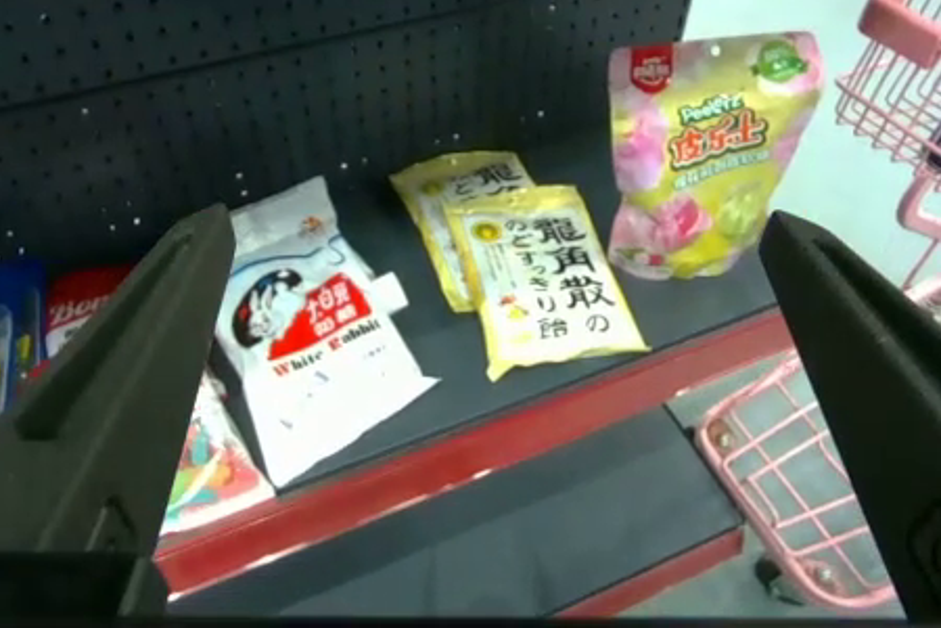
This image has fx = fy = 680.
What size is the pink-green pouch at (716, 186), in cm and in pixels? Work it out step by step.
Real size: about 20.3 cm
Edge pixels: (716, 38), (716, 275)
Size in pixels = 275 - 38 = 237 px
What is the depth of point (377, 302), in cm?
54.3
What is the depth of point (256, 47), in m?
0.55
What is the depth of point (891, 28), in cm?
51.8
